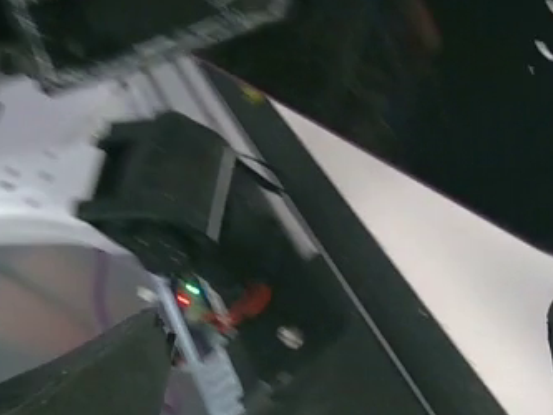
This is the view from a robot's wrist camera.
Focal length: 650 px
**Question:** Is the spot at x=411, y=60 nearer to the camera than the spot at x=68, y=268, or the other way round?
**Answer:** the spot at x=411, y=60

**Question:** Is the spot at x=168, y=190 nearer to the camera than the spot at x=14, y=268, or the other way round?
**Answer:** the spot at x=168, y=190

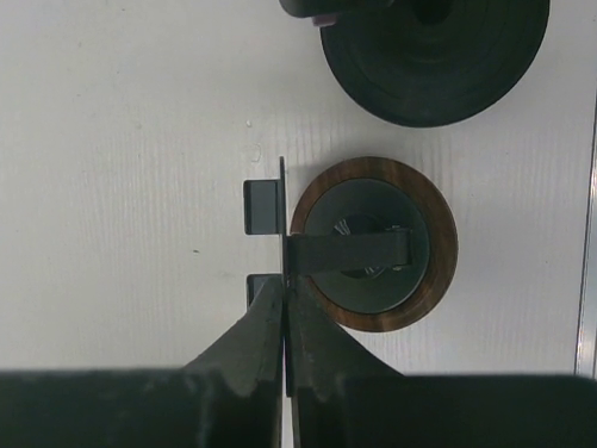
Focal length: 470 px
**Question:** Is the spot at x=61, y=262 nearer to the camera than the spot at x=250, y=319, or the other way round?
**Answer:** the spot at x=250, y=319

**Question:** Is the spot at x=543, y=116 nearer to the camera than the spot at x=38, y=394, or the other way round?
**Answer:** the spot at x=38, y=394

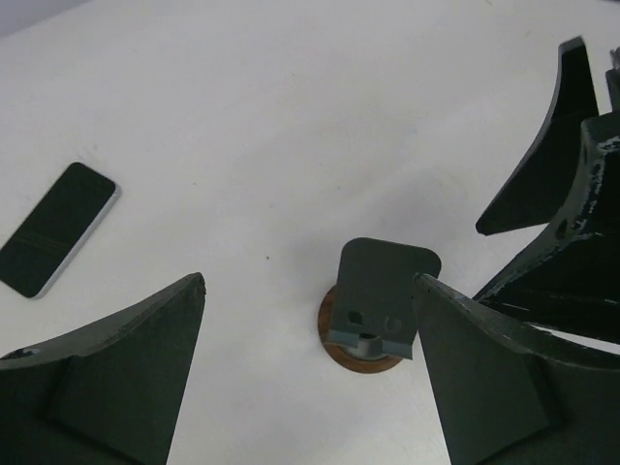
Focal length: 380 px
**Question:** Is the spot at x=482, y=18 nearer to the camera than the spot at x=311, y=214, or the other way round?
**Answer:** the spot at x=311, y=214

**Question:** Is the spot at x=469, y=359 nearer to the camera than the spot at x=251, y=113, or the other way round?
**Answer:** the spot at x=469, y=359

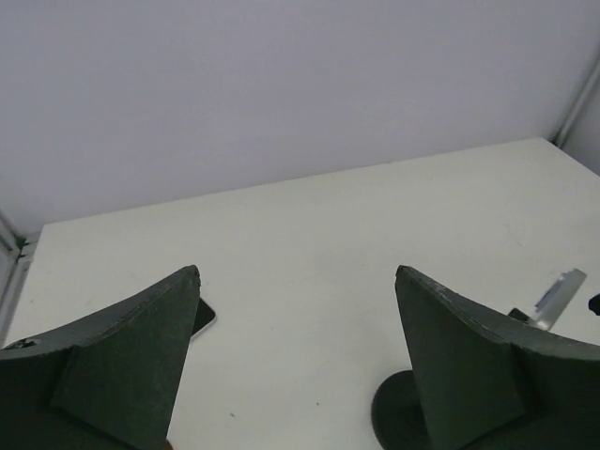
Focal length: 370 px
**Question:** Is the spot at x=38, y=224 nearer to the camera than the spot at x=438, y=340, or the other way round?
**Answer:** the spot at x=438, y=340

**Question:** Is the spot at x=54, y=385 nearer to the camera than the spot at x=563, y=215, or the other way round?
**Answer:** the spot at x=54, y=385

